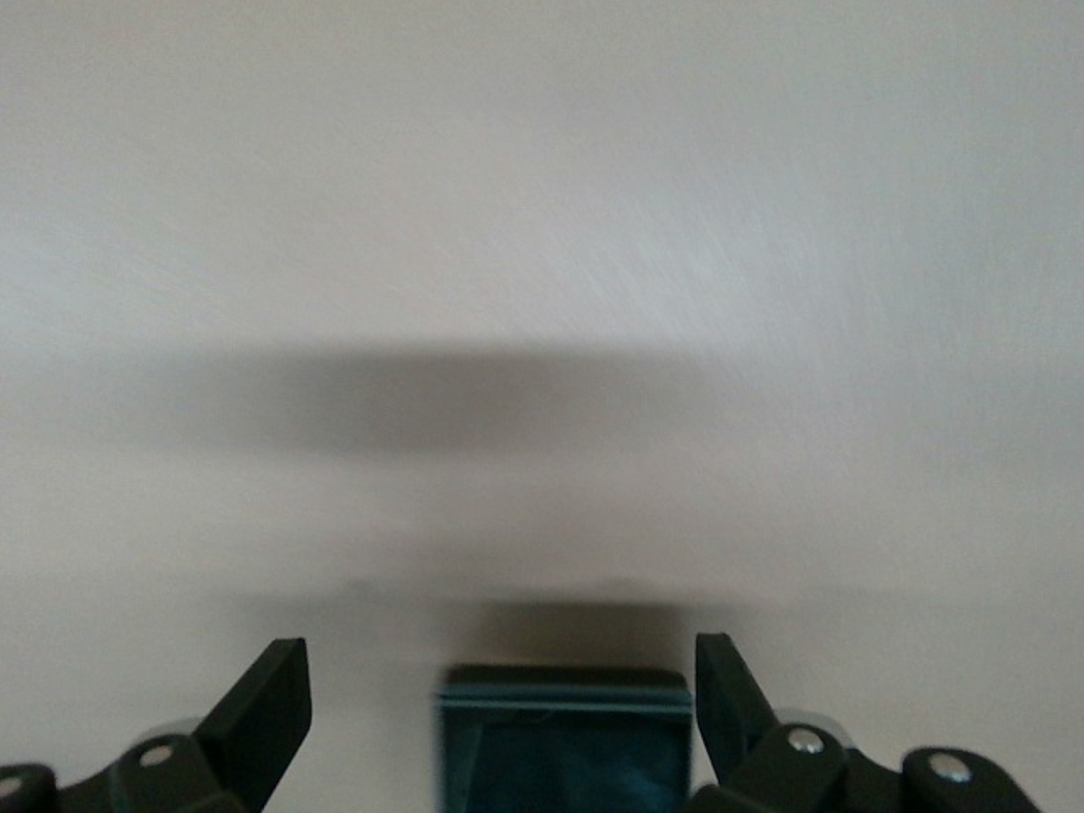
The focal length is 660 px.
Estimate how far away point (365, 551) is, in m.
0.194
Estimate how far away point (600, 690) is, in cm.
18.5
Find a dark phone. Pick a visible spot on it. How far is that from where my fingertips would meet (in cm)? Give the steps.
Where the fingertips would meet: at (502, 647), depth ≈ 16.4 cm
Dark phone: at (566, 754), depth ≈ 18.4 cm
Forward = object depth - fingertip depth = 18.4 - 16.4 = 2.0 cm
Right of the fingertips ≈ 1.7 cm
Down from the fingertips ≈ 3.8 cm
Straight-line distance = √(forward² + right² + down²) = √(2.0² + 1.7² + 3.8²) = 4.6 cm
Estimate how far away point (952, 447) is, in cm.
18.3
